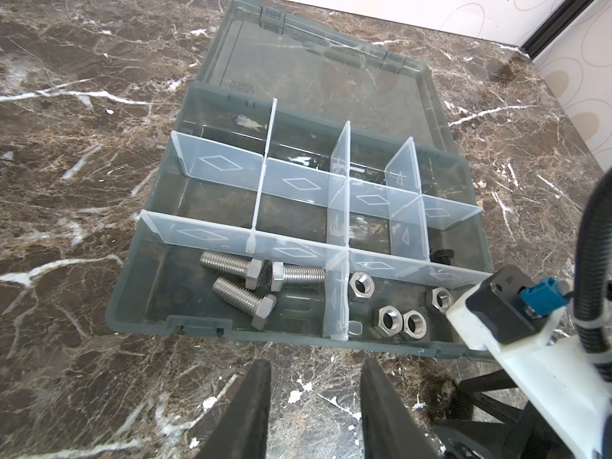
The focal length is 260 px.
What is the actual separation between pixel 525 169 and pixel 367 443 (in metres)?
0.468

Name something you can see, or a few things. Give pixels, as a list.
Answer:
- smoky-grey see-through plastic organizer box [196,328]

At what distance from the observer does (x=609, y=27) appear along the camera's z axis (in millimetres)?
471

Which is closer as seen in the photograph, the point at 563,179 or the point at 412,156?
the point at 412,156

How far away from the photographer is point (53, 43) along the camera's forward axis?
0.272 metres

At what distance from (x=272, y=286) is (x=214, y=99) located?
173 millimetres

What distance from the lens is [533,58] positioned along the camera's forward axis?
57.0cm

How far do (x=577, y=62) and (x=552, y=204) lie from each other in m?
0.383

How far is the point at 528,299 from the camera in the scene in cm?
13.9

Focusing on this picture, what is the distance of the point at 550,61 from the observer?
558 mm

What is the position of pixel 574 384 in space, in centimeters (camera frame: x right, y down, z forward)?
(14.7, 7.9, 13.6)

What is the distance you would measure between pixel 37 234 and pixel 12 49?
19.0 cm

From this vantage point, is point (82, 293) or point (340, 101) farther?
point (340, 101)

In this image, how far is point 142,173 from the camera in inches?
9.61

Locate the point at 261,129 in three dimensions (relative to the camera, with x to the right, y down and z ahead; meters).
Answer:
(-0.046, -0.097, 0.271)

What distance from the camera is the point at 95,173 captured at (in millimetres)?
234

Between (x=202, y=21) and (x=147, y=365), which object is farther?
(x=202, y=21)

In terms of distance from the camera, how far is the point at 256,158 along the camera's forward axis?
214 millimetres
